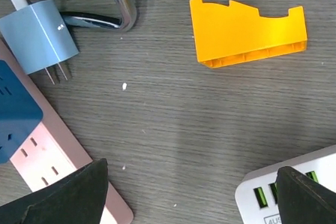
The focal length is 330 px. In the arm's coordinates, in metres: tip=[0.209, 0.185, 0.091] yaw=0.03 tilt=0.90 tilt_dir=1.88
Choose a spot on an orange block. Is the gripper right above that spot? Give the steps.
Orange block: pixel (247, 29)
Where the gripper would land: (231, 156)
Offset right in the image ~ 0.017 m
Offset up in the image ~ 0.077 m
Image right, in the arm's axes = (cos(yaw), sin(yaw)) = (cos(0.03), sin(0.03)) = (1.000, 0.030)
Image up, in the arm's axes = (-sin(yaw), cos(yaw)) = (-0.030, 1.000)
Move = offset right * image right + offset up * image up = 0.017 * (1.000, 0.030) + 0.077 * (-0.030, 1.000) = (0.015, 0.078) m
New position = tip + move = (0.209, 0.185) + (0.015, 0.078) = (0.224, 0.263) m
Length of the move = sqrt(0.015**2 + 0.078**2) = 0.079 m
Lined up (within 0.02 m)? 0.079 >= 0.02, so no
